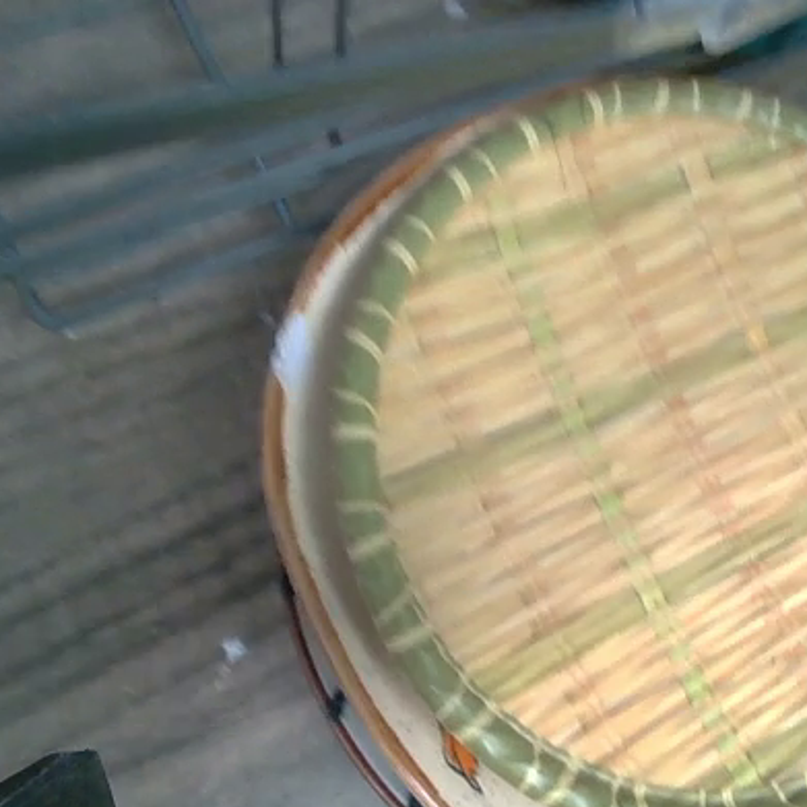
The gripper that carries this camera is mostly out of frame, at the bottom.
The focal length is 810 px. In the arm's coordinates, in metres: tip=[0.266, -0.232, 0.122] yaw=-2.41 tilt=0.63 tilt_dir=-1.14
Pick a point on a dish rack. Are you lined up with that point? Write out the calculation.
Dish rack: pixel (108, 155)
Spot straight below the gripper: (394, 727)
Gap right in the image ≈ -0.071 m
Gap up in the image ≈ 0.141 m
Image right, in the arm's axes = (cos(yaw), sin(yaw)) = (cos(-2.41), sin(-2.41)) = (-0.744, -0.668)
Image up, in the arm's axes = (-sin(yaw), cos(yaw)) = (0.668, -0.744)
Move = gap right × image right + gap up × image up = -0.071 × (-0.744, -0.668) + 0.141 × (0.668, -0.744) = (0.147, -0.057) m
Target = tip + move = (0.266, -0.232) + (0.147, -0.057) = (0.413, -0.289) m
Length of the move = √(0.147² + (-0.057)²) = 0.158 m
Lined up (within 0.02 m)? 0.158 ≥ 0.02, so no
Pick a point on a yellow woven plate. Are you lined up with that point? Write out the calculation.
Yellow woven plate: pixel (690, 444)
Spot straight below the gripper: (394, 727)
Gap right in the image ≈ 0.074 m
Gap up in the image ≈ 0.064 m
Image right, in the arm's axes = (cos(yaw), sin(yaw)) = (cos(-2.41), sin(-2.41)) = (-0.744, -0.668)
Image up, in the arm's axes = (-sin(yaw), cos(yaw)) = (0.668, -0.744)
Move = gap right × image right + gap up × image up = 0.074 × (-0.744, -0.668) + 0.064 × (0.668, -0.744) = (-0.012, -0.097) m
Target = tip + move = (0.266, -0.232) + (-0.012, -0.097) = (0.254, -0.329) m
Length of the move = √((-0.012)² + (-0.097)²) = 0.098 m
Lined up (within 0.02 m)? 0.098 ≥ 0.02, so no
